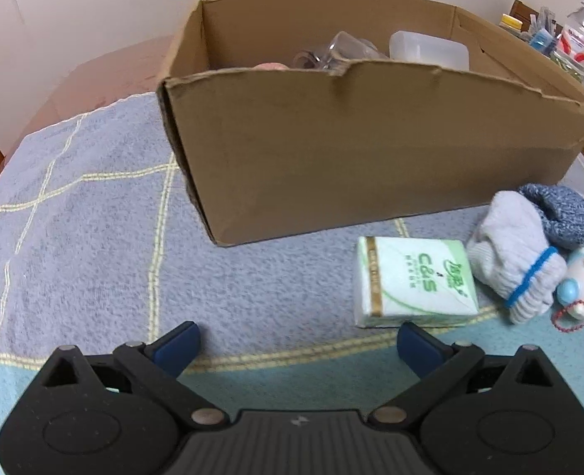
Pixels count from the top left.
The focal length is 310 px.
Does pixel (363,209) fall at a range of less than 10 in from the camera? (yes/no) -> yes
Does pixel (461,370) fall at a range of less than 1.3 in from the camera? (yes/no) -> no
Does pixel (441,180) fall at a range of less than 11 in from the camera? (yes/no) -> yes
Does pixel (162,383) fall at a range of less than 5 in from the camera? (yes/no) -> yes
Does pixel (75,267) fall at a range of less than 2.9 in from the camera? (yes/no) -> no
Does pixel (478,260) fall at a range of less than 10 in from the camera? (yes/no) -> yes
